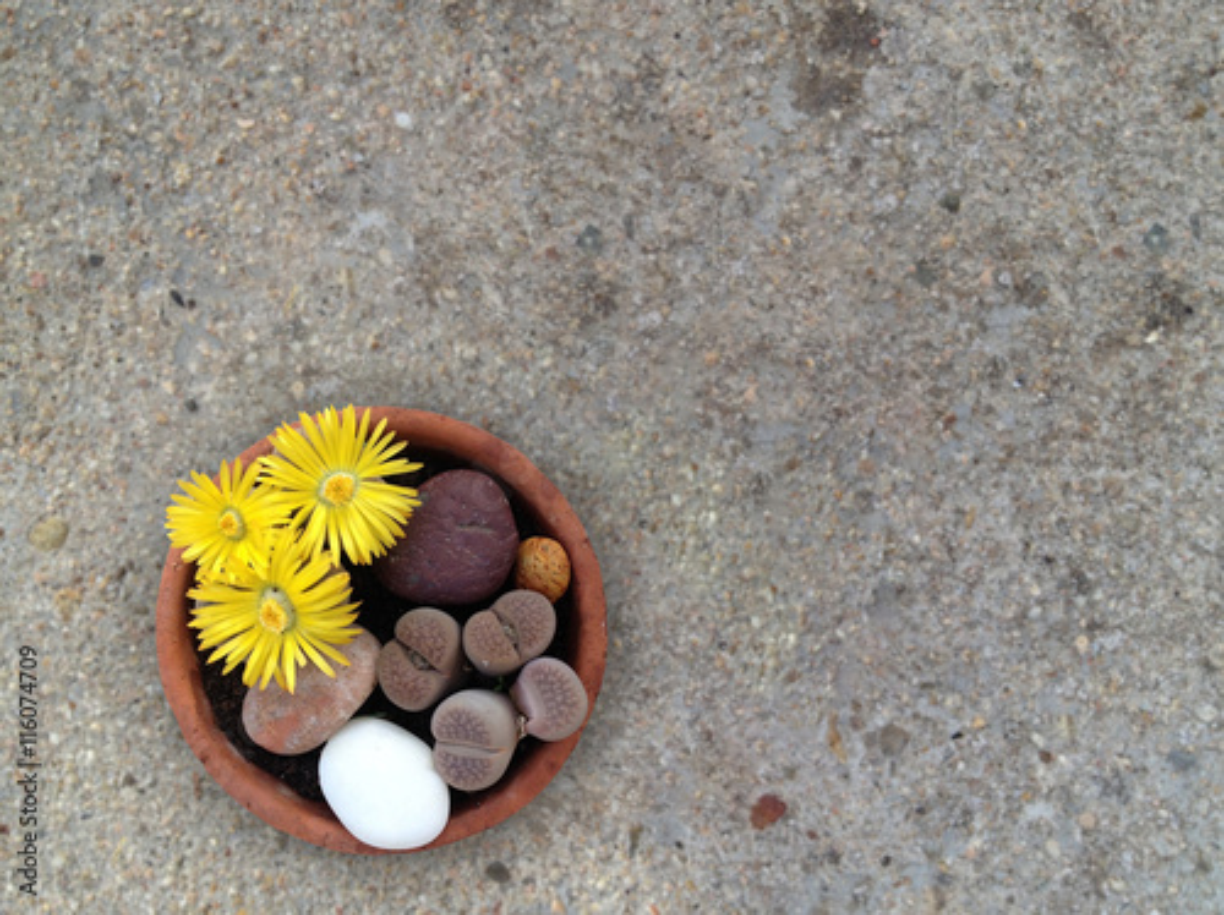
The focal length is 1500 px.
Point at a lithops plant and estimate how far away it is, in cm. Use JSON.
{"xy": [422, 659], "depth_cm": 34.5}
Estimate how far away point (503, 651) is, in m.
0.341
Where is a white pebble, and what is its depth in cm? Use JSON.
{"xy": [383, 784], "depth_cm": 34.5}
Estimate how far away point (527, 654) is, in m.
0.346
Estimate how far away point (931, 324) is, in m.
0.422
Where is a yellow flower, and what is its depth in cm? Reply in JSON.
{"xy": [277, 615], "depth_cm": 32.0}
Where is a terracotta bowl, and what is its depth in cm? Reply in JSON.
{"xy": [525, 764], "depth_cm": 37.0}
